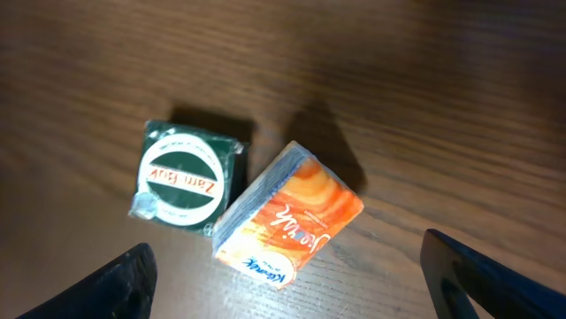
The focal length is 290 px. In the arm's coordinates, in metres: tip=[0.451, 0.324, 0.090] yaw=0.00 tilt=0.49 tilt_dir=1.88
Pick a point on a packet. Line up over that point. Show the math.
Packet: at (297, 204)
Where the gripper would land: (297, 229)
Gap right in the image: about 0.001 m
Gap up in the image: about 0.014 m
Image right, in the arm's axes = (cos(yaw), sin(yaw)) = (cos(0.00), sin(0.00)) = (1.000, 0.000)
Image up, in the arm's axes = (-sin(yaw), cos(yaw)) = (0.000, 1.000)
Move = gap right * image right + gap up * image up = 0.001 * (1.000, 0.000) + 0.014 * (0.000, 1.000) = (0.001, 0.014) m
Goal = tip + move = (0.451, 0.324) + (0.001, 0.014) = (0.452, 0.338) m
Length of the move = sqrt(0.001^2 + 0.014^2) = 0.014 m
Lined up to begin with (within 0.02 m)? 0.014 < 0.02, so yes
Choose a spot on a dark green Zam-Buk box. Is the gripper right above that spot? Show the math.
Dark green Zam-Buk box: at (189, 158)
Where the gripper would land: (297, 229)
Gap right in the image: about -0.067 m
Gap up in the image: about 0.038 m
Image right, in the arm's axes = (cos(yaw), sin(yaw)) = (cos(0.00), sin(0.00)) = (1.000, 0.000)
Image up, in the arm's axes = (-sin(yaw), cos(yaw)) = (0.000, 1.000)
Move = gap right * image right + gap up * image up = -0.067 * (1.000, 0.000) + 0.038 * (0.000, 1.000) = (-0.067, 0.038) m
Goal = tip + move = (0.451, 0.324) + (-0.067, 0.038) = (0.384, 0.362) m
Length of the move = sqrt((-0.067)^2 + 0.038^2) = 0.077 m
Lined up (within 0.02 m)? 0.077 >= 0.02, so no
